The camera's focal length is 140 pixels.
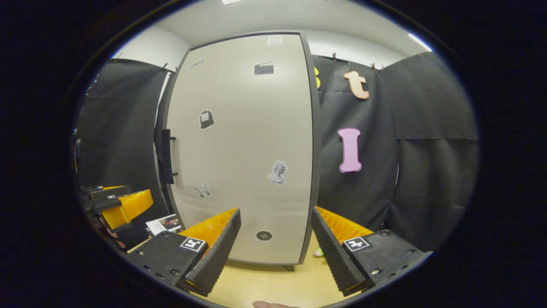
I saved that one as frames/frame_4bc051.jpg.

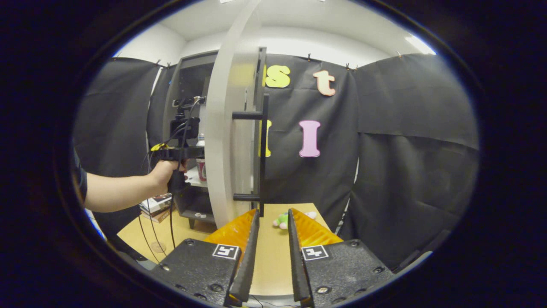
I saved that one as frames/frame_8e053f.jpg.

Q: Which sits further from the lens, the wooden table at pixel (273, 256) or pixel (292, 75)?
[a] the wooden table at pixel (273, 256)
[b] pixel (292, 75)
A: b
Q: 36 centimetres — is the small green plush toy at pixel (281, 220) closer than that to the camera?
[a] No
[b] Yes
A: a
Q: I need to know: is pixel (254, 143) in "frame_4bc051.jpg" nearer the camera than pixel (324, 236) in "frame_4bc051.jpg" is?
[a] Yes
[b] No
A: b
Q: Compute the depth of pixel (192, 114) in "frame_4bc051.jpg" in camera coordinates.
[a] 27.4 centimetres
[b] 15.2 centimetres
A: a
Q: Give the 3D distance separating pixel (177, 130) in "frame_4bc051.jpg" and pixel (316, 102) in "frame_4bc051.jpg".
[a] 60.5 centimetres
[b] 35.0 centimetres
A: b
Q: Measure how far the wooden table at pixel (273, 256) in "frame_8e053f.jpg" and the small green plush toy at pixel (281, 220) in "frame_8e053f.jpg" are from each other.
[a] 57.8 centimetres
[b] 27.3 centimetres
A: b
